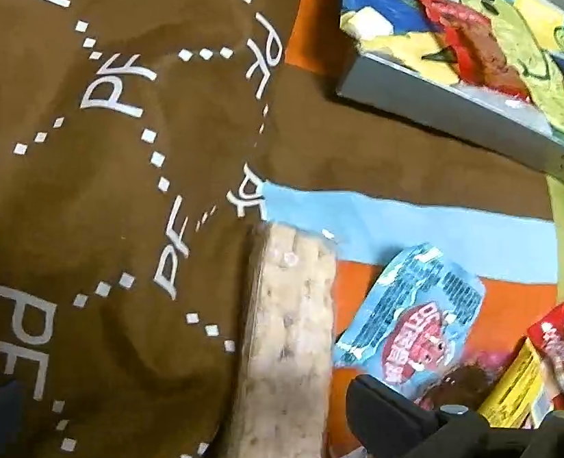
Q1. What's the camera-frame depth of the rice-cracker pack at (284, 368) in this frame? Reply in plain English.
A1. The camera is separated from the rice-cracker pack at (284, 368) by 18.0 cm.

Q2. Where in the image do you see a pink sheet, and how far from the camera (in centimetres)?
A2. I don't see a pink sheet.

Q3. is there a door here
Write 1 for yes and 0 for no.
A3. 0

